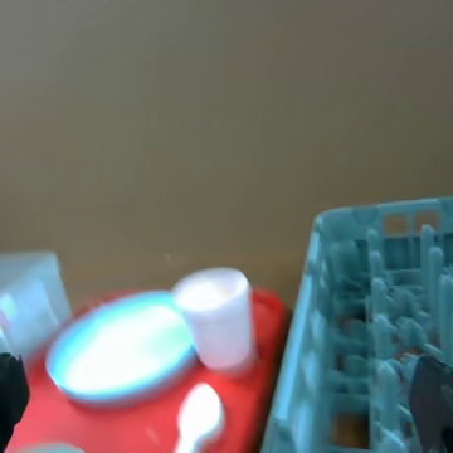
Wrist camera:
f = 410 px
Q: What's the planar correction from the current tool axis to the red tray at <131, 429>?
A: Left: 8 cm; down: 25 cm.
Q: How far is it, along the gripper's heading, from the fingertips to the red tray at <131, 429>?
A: About 18 cm.
